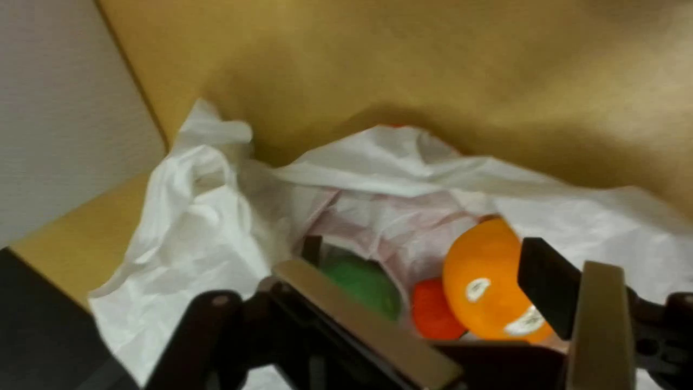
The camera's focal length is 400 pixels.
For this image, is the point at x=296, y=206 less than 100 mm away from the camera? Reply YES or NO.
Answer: NO.
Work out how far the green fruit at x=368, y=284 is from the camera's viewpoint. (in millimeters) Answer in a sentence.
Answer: The green fruit at x=368, y=284 lies at roughly 275 mm from the camera.
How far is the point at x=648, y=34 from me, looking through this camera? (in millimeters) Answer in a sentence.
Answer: The point at x=648, y=34 sits 196 mm from the camera.
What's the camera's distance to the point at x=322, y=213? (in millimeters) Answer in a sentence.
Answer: The distance between the camera and the point at x=322, y=213 comes out to 293 mm.
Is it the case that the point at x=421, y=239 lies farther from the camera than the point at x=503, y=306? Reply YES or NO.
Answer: YES.
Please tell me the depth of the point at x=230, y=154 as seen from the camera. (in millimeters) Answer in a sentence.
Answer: In camera coordinates, the point at x=230, y=154 has a depth of 273 mm.
